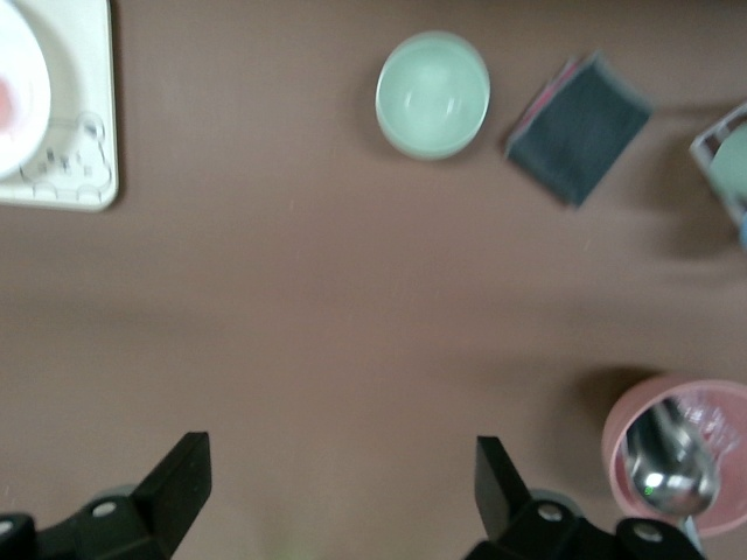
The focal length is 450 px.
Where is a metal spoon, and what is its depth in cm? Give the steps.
Location: (670, 466)
Edges: (645, 503), (708, 451)
Apparent size = √((708 - 645)² + (503 - 451)²) = 82 px
Actual size ≈ 9.7 cm
Depth = focal length · actual size / apparent size = 450 · 9.7 / 82 = 53.2 cm
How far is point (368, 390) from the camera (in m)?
0.605
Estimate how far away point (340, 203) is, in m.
0.556
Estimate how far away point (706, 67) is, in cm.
51.1
